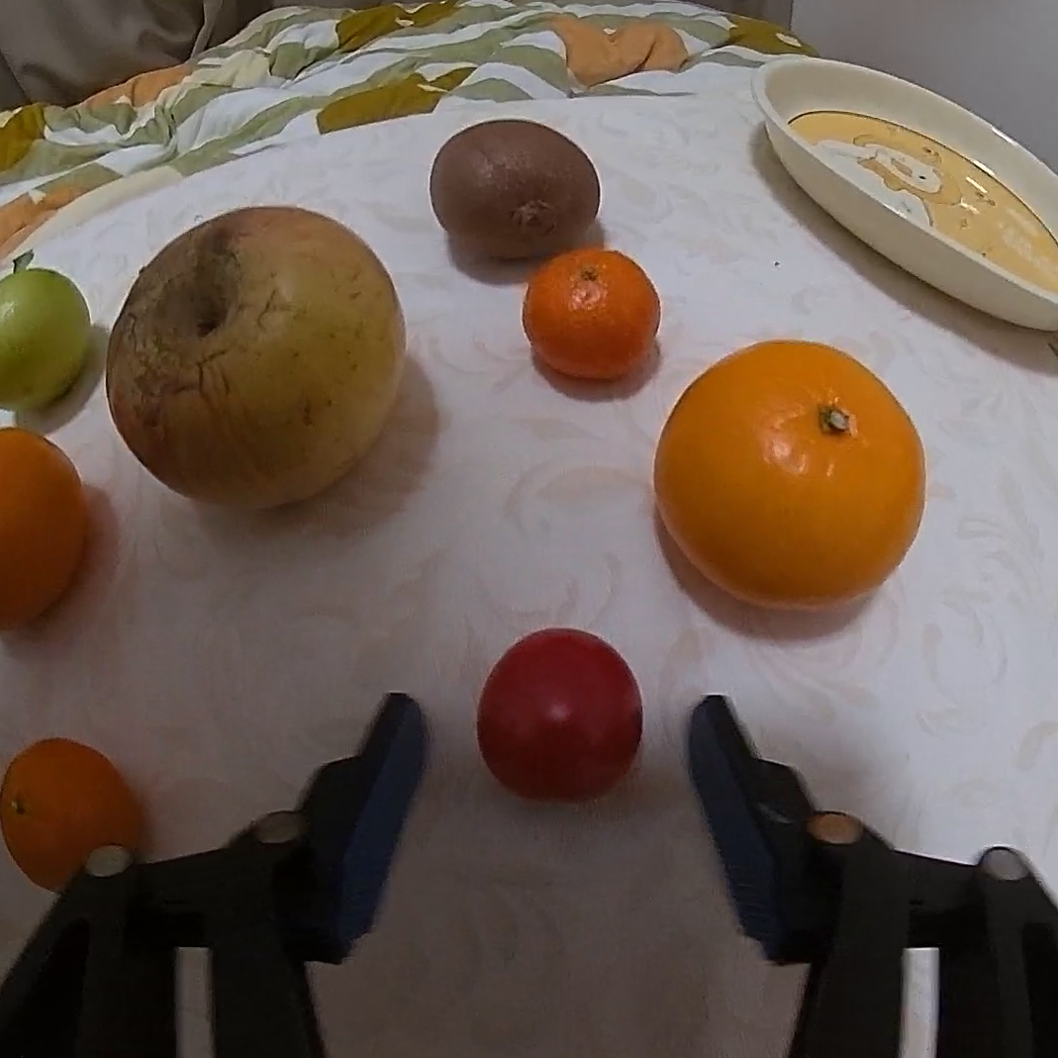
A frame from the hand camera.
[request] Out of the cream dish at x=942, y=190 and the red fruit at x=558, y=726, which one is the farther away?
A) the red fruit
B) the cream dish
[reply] B) the cream dish
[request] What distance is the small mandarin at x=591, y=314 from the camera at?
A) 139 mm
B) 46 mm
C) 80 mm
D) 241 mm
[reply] A) 139 mm
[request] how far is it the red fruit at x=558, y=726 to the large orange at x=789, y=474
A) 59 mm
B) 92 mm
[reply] A) 59 mm
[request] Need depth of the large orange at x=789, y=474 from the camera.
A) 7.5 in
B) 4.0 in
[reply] B) 4.0 in
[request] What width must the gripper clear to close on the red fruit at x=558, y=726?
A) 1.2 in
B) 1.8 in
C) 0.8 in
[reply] A) 1.2 in
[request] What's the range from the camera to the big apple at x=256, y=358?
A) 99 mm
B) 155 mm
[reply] A) 99 mm
